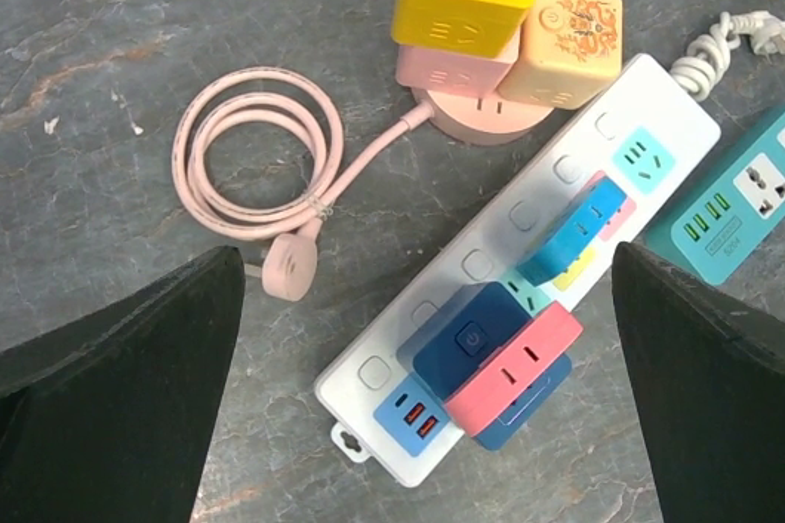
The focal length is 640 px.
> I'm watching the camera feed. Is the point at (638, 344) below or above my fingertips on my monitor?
Below.
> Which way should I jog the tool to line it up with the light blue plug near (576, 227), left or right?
right
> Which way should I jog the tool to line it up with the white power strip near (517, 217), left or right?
right
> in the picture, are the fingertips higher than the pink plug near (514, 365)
Yes.
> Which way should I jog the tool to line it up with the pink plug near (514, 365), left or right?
right
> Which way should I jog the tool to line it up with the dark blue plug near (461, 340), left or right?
right
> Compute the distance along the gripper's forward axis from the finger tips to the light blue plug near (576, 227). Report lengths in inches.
4.4
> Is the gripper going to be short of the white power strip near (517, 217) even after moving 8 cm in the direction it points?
Yes.
